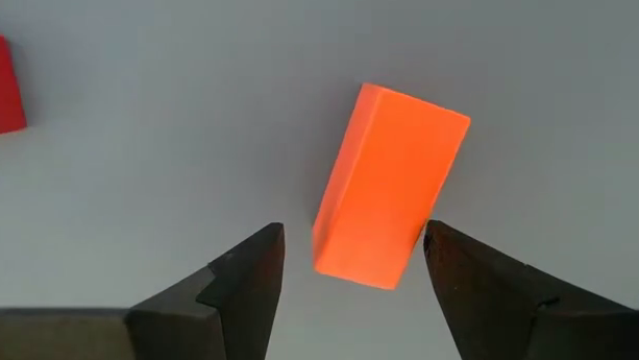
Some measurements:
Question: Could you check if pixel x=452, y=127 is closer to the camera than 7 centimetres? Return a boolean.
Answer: false

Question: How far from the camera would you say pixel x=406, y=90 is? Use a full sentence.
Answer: The camera is separated from pixel x=406, y=90 by 12.9 centimetres.

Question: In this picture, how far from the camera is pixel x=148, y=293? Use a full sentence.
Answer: Pixel x=148, y=293 sits 15.2 centimetres from the camera.

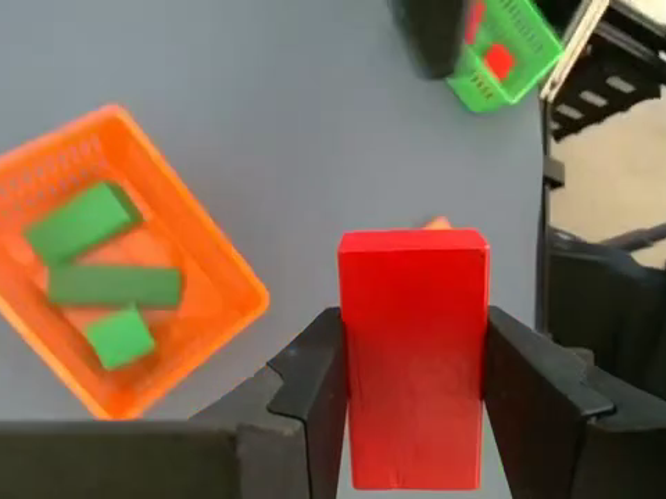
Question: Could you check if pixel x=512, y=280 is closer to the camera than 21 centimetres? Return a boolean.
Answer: false

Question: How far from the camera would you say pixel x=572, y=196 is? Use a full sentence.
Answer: The camera is separated from pixel x=572, y=196 by 127.8 centimetres.

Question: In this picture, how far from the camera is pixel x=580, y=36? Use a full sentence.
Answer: Pixel x=580, y=36 sits 46.9 centimetres from the camera.

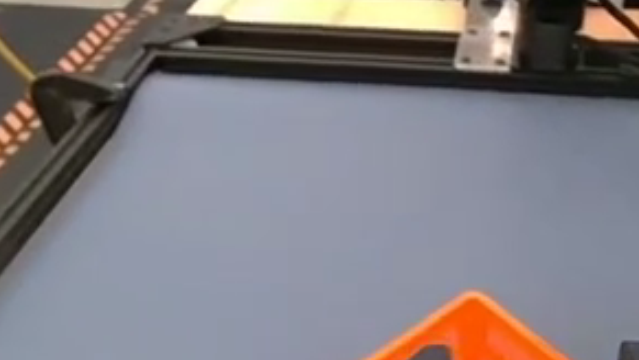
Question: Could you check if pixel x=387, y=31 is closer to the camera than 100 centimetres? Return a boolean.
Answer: true

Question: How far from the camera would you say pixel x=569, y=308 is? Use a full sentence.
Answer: The camera is separated from pixel x=569, y=308 by 43.0 centimetres.

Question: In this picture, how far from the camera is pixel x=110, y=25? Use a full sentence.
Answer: Pixel x=110, y=25 sits 273.4 centimetres from the camera.

